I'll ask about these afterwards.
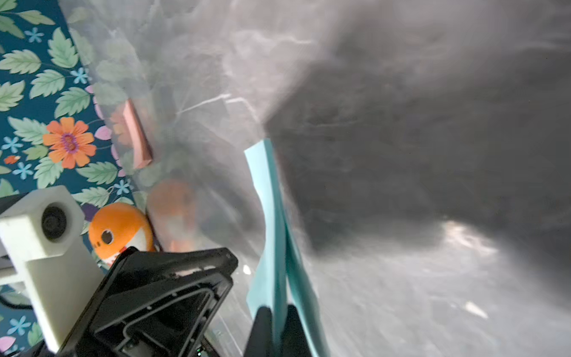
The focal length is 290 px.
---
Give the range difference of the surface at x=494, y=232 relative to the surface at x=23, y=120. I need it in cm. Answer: Just about -45.5 cm.
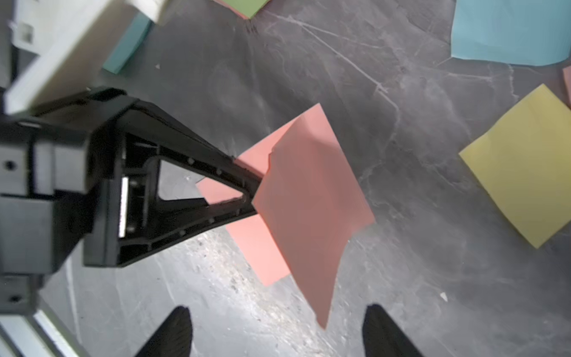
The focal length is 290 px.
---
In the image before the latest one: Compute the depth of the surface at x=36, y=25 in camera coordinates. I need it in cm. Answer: It's 54.2 cm away.
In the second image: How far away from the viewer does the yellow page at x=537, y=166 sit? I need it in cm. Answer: That's 20.4 cm.
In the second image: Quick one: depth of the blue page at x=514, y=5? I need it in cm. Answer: Roughly 20.9 cm.
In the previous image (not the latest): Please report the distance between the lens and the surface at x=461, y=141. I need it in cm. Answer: Close to 8.3 cm.
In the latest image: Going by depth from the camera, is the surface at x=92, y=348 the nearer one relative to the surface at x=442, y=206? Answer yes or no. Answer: no
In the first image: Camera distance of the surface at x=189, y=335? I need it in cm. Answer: 18.7 cm or so.
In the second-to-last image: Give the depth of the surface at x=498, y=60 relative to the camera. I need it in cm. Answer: It's roughly 7.0 cm from the lens.
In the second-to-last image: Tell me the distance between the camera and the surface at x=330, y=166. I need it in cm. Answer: Maybe 12.4 cm.
